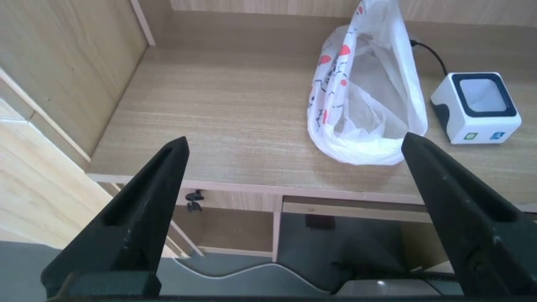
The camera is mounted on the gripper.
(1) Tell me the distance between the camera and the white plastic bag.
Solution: 20 inches
